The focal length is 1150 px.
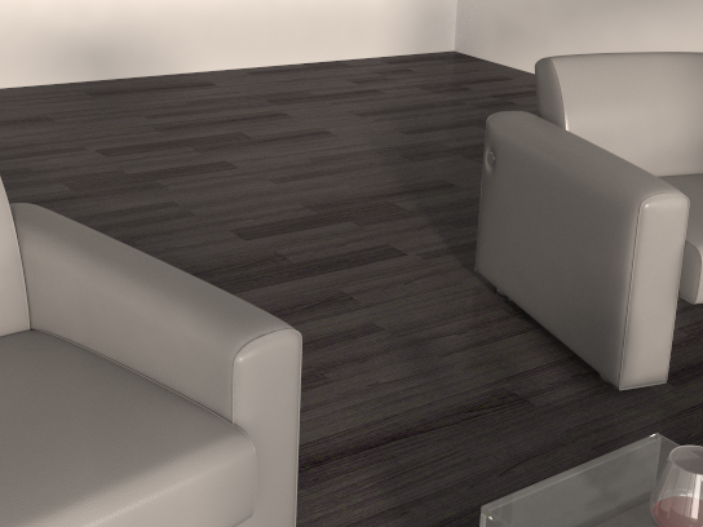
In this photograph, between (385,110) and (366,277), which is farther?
(385,110)

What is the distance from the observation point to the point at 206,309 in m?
1.90

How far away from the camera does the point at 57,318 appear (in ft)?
7.08

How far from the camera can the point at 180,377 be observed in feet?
6.28

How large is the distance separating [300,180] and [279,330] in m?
2.59

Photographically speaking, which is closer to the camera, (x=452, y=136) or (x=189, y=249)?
(x=189, y=249)

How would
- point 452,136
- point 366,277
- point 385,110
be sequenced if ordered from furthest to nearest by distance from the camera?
point 385,110
point 452,136
point 366,277

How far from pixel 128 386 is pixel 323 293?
1480 millimetres

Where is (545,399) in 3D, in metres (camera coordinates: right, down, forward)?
(0.47, 0.33, 2.80)

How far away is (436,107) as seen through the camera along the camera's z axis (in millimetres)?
5643

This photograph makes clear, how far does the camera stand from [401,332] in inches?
124

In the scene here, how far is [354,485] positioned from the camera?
7.99 ft

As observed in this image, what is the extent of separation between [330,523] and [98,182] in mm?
2311

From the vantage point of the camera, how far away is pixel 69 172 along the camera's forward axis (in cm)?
439

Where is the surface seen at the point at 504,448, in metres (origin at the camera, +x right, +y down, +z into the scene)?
(0.34, 0.41, 2.58)

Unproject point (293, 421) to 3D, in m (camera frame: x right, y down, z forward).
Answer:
(-0.09, 0.26, 1.93)

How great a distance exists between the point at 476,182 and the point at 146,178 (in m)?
1.26

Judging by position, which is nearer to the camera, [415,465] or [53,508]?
[53,508]

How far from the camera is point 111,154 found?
463 cm

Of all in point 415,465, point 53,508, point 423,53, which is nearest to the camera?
point 53,508

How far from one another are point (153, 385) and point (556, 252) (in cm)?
137

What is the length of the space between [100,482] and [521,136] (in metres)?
1.81

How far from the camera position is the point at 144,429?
70.3 inches
